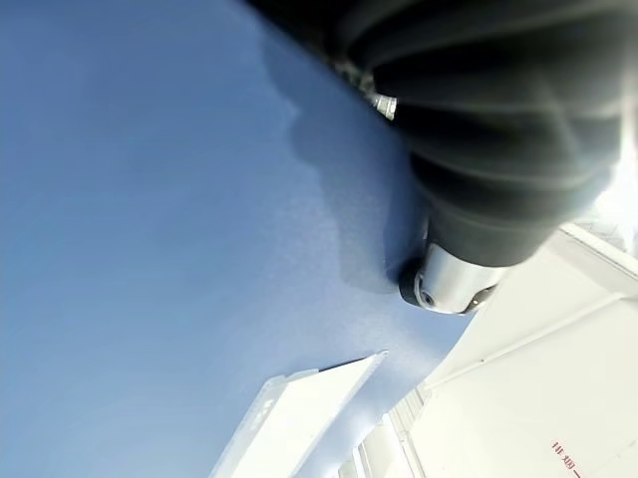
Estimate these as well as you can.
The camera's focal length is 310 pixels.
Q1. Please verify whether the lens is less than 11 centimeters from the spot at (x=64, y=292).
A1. Yep

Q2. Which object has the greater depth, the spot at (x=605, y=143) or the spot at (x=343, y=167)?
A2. spot at (x=343, y=167)

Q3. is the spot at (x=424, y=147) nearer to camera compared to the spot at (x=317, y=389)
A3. Yep

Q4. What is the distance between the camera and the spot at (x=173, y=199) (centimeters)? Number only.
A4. 6.7

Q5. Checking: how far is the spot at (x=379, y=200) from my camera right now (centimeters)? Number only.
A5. 9.3

